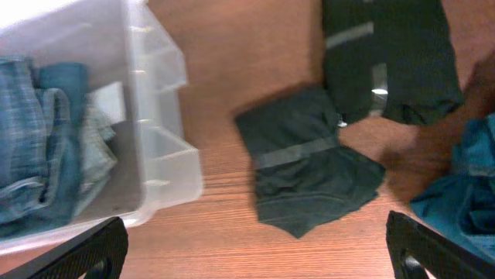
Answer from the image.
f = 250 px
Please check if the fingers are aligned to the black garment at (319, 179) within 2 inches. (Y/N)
N

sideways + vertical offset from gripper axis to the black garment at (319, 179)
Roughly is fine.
right 8 centimeters, down 8 centimeters

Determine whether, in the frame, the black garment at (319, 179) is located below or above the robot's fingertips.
above

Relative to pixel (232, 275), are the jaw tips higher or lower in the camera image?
higher

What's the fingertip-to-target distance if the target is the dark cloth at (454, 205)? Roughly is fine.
23 centimeters

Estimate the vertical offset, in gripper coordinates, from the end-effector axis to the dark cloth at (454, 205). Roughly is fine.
down 7 centimeters

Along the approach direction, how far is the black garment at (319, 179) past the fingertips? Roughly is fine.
15 centimeters

